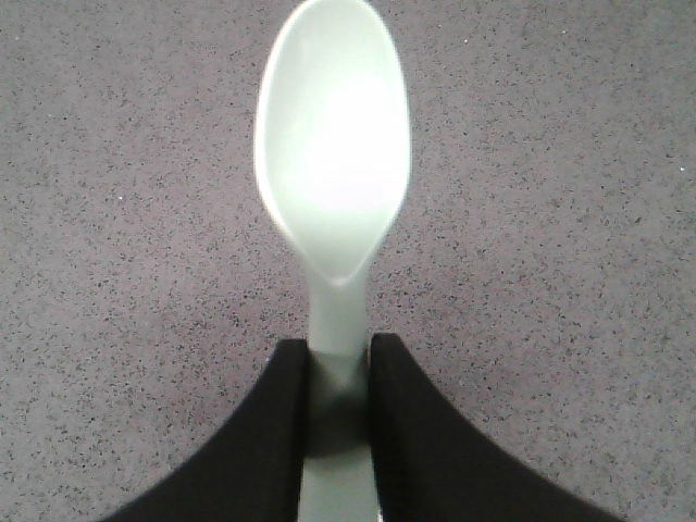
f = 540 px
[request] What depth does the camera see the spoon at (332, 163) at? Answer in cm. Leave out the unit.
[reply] 10.9
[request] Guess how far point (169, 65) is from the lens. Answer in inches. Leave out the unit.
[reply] 19.1
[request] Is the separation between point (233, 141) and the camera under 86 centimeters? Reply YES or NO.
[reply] YES
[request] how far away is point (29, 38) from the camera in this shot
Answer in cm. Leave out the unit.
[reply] 49.6
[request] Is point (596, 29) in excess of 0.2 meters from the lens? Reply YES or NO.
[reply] YES
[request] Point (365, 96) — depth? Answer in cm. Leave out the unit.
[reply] 10.8
